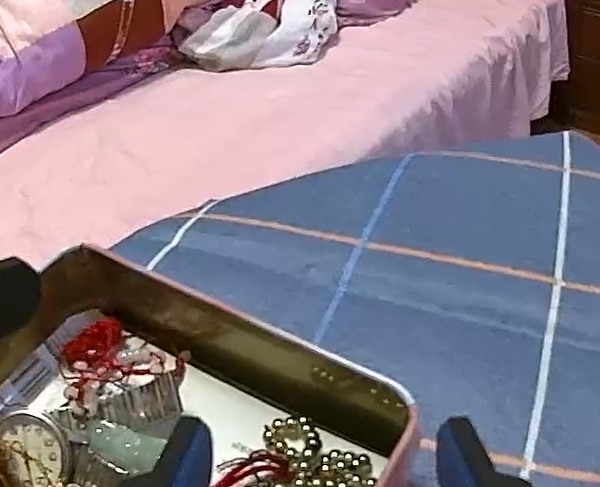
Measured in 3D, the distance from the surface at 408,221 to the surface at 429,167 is 5 cm.
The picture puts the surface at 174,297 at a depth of 19 cm.
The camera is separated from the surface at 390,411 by 15 cm.
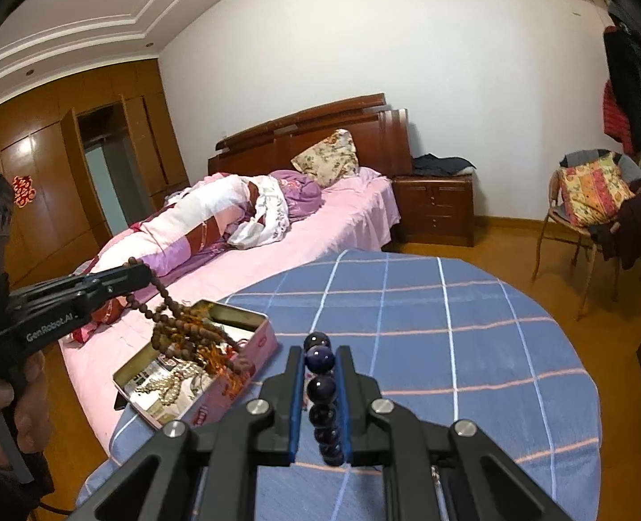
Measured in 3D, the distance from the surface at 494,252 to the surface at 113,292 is 186 cm.
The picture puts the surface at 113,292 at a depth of 15 cm.
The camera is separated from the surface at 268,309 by 43 cm.
